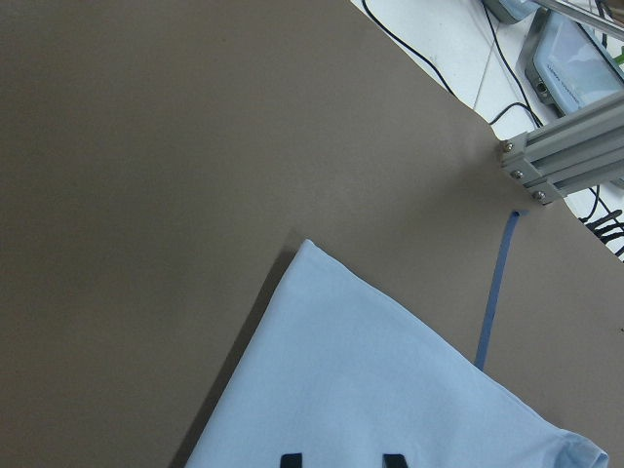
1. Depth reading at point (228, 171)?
about 27.0 centimetres
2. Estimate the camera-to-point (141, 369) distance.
about 21.9 centimetres
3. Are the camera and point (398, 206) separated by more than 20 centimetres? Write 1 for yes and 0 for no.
1
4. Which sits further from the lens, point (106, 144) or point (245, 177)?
point (245, 177)
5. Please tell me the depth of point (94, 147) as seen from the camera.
about 23.3 centimetres
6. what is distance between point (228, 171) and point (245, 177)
about 1.1 centimetres
